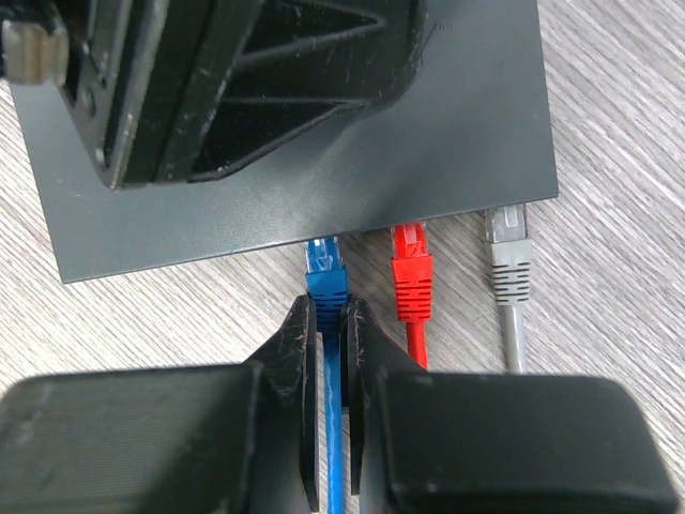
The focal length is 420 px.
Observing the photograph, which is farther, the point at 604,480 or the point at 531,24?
the point at 531,24

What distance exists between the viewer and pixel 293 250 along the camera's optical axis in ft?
0.50

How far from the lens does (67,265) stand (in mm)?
132

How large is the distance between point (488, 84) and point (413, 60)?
30 millimetres

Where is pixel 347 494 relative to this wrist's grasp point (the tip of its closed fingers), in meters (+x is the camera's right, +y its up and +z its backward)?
(0.004, -0.069, -0.003)

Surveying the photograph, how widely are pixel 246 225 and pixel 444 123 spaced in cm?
6.6

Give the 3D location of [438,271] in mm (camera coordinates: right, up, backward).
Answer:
(34, -5, -150)

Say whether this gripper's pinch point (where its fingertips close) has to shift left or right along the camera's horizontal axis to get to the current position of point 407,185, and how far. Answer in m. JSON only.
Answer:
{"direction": "right", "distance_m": 0.021}

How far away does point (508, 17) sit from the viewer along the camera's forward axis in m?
0.12

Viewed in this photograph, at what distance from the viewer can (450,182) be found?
0.12 metres

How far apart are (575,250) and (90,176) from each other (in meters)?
0.16

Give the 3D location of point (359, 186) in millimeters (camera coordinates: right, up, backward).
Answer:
(4, 21, -125)

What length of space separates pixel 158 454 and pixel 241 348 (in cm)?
13.1

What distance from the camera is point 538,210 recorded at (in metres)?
0.15

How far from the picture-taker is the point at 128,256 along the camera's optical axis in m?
0.13

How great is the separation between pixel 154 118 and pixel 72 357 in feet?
0.49

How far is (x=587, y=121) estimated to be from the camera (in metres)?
0.14

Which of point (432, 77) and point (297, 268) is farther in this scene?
point (297, 268)

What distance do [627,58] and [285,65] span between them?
0.421 feet

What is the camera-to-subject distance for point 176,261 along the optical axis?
131mm

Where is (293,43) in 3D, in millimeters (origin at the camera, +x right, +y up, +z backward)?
(-8, 34, -67)

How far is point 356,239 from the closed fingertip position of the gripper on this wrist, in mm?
25

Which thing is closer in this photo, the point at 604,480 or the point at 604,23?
the point at 604,480

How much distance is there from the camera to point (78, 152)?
12.9 cm

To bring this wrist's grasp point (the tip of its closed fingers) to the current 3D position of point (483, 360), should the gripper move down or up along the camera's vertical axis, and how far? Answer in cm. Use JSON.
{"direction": "down", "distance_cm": 2.0}

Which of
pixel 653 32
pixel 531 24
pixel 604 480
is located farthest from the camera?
pixel 653 32

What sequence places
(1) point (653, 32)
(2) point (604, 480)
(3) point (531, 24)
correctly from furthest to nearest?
(1) point (653, 32) > (3) point (531, 24) > (2) point (604, 480)
